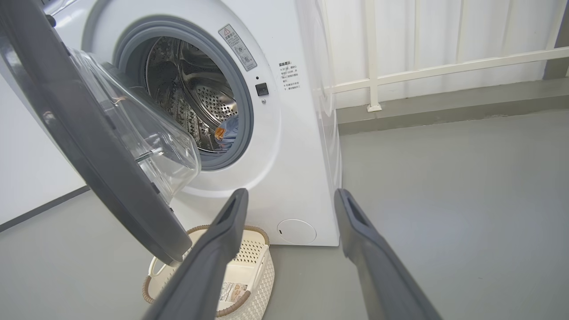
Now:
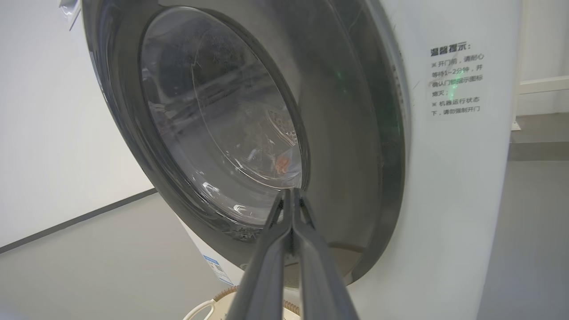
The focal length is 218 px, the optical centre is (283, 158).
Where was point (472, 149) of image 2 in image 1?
[300, 101]
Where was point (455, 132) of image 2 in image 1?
[293, 95]
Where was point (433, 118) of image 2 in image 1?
[285, 91]
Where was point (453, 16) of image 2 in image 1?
[283, 53]
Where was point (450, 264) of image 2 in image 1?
[307, 156]
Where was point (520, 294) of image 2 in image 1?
[376, 202]
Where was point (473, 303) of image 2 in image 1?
[321, 175]
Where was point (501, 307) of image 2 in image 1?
[366, 210]
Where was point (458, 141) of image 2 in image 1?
[295, 98]
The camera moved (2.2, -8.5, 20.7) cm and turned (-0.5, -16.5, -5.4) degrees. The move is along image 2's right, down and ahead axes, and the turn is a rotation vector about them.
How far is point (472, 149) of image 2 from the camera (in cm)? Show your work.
In image 1: (300, 101)
Lens distortion: small
Without the rotation = (300, 101) rotated by (0.5, 16.5, 5.4) degrees = (373, 100)
Shift in x = 373 - 472 = -99 px
Pixels from centre = 373 - 283 = 90 px
Depth = (focal length · move right - pixels from centre · move ahead) / shift = (218 · 2.2 - 90 · 20.7) / (-99) = (479.6 - 1863) / (-99) = -1383.4 / (-99) = 14.0 cm
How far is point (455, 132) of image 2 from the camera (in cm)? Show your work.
In image 1: (293, 95)
Lens distortion: small
Without the rotation = (293, 95) rotated by (0.5, 16.5, 5.4) degrees = (365, 93)
Shift in x = 365 - 455 = -90 px
Pixels from centre = 365 - 283 = 82 px
Depth = (focal length · move right - pixels from centre · move ahead) / shift = (218 · 2.2 - 82 · 20.7) / (-90) = (479.6 - 1697.4) / (-90) = -1217.8 / (-90) = 13.5 cm
